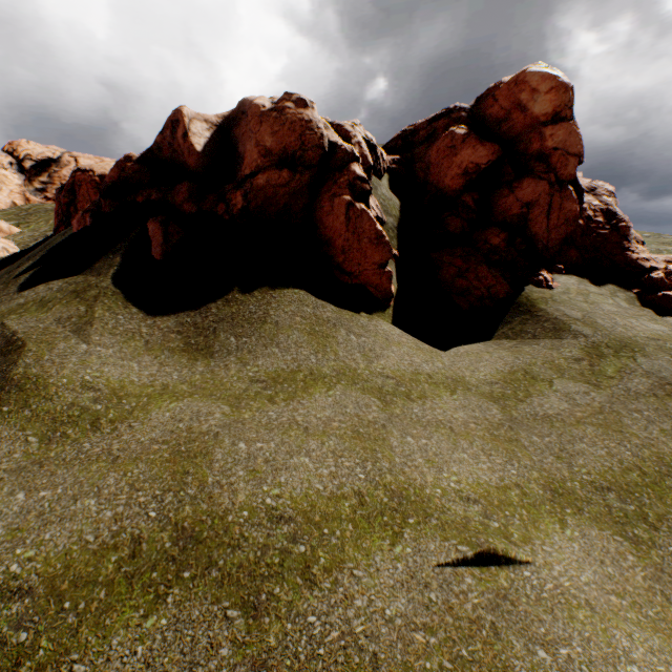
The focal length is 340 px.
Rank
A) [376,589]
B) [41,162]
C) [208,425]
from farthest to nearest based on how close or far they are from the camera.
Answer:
[41,162] > [208,425] > [376,589]

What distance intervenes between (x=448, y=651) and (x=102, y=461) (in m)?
5.28

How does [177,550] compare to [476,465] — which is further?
[476,465]

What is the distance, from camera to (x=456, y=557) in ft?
14.8

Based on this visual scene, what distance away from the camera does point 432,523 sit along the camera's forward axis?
15.9 ft

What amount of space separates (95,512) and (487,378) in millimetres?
8785

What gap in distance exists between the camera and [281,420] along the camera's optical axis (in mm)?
6152

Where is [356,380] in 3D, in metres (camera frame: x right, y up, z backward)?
(0.47, -1.01, -7.64)

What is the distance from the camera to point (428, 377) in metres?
8.45

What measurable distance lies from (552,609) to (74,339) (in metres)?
9.54

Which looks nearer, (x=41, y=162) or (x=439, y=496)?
(x=439, y=496)

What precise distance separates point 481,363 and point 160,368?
844 cm

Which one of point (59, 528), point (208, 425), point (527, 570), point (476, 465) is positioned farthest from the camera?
point (476, 465)

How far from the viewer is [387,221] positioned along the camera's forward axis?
43.4 feet

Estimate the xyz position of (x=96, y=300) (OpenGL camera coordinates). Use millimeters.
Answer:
(-5740, 842, -8039)

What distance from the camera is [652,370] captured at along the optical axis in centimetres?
927

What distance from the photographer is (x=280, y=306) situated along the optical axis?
8.90 m

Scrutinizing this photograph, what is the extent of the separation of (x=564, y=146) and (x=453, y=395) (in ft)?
40.5

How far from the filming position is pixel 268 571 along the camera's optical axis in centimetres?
408

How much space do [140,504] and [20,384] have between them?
3.59m

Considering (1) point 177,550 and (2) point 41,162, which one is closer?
(1) point 177,550

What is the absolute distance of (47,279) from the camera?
9.22 m

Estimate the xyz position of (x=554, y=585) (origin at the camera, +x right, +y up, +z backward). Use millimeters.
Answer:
(2983, -3398, -4578)
